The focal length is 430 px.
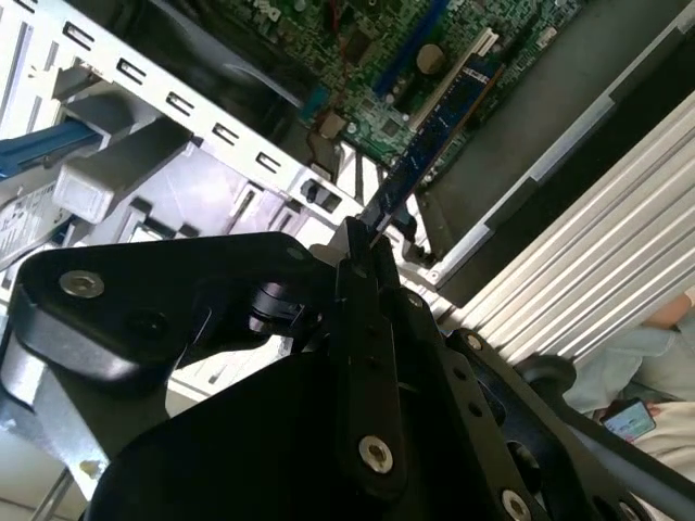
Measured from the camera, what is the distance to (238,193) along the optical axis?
378 millimetres

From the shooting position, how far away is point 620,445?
42.0 centimetres

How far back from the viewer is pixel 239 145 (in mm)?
192

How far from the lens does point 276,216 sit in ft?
1.254

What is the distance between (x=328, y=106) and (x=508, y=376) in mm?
268

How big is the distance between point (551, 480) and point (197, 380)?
1.601 ft

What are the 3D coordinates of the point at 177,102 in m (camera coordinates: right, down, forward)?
(-0.073, -0.067, 0.183)

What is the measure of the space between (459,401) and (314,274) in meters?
0.048

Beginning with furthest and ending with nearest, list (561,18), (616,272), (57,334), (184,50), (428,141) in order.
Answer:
(616,272), (561,18), (184,50), (428,141), (57,334)

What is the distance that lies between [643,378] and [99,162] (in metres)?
0.969

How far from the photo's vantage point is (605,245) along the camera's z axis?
408mm

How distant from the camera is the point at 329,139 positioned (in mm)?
314

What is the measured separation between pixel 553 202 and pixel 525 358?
0.328 m

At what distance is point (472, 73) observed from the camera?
0.131 m

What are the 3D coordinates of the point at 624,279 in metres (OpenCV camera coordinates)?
(0.282, 0.020, 0.431)

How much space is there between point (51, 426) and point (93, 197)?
0.201 meters

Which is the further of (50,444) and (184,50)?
(184,50)

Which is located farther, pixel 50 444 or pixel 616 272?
pixel 616 272

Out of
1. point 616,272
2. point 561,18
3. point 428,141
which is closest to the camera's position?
point 428,141

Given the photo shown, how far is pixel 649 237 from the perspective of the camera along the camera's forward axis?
404 mm

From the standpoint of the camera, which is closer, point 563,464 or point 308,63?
point 563,464

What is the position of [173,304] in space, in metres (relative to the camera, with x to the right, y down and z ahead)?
(-0.032, 0.008, 0.079)

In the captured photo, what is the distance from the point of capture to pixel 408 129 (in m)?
0.340
